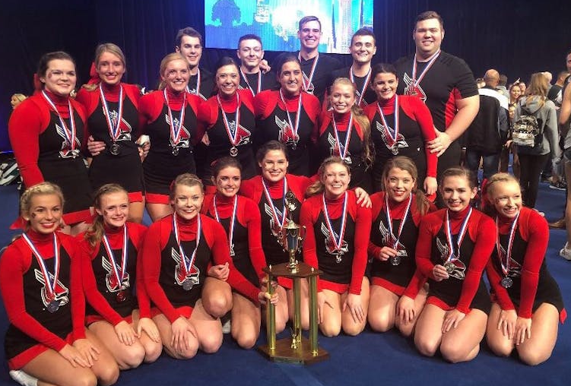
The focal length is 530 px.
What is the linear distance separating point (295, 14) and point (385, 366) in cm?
848

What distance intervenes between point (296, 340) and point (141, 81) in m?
7.50

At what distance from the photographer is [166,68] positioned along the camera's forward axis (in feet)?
10.7

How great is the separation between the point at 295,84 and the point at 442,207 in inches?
49.3

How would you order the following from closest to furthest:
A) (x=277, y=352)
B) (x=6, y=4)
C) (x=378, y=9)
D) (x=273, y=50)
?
(x=277, y=352) → (x=6, y=4) → (x=273, y=50) → (x=378, y=9)

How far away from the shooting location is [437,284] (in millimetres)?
3002

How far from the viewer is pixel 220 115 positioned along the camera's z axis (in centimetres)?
348

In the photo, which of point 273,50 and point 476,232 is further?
point 273,50

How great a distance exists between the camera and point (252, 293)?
3055mm

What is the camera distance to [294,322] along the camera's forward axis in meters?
2.80

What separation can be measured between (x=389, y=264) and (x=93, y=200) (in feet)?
5.78

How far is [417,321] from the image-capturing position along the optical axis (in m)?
2.98

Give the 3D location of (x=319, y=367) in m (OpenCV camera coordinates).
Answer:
(0.17, 0.88, 2.68)

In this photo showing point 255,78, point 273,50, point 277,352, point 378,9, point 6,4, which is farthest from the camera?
point 378,9

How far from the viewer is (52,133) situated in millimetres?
2862

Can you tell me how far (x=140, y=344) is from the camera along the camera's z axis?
8.88 ft

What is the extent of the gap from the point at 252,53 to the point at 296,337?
2.15 meters

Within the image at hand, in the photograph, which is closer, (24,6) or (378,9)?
(24,6)

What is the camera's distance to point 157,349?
9.02 feet

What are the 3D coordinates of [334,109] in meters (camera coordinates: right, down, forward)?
(0.31, -0.53, 3.39)

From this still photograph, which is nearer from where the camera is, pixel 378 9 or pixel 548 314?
pixel 548 314

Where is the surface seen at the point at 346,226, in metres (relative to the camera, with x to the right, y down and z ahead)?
(0.36, 0.20, 3.19)

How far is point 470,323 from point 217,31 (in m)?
8.00
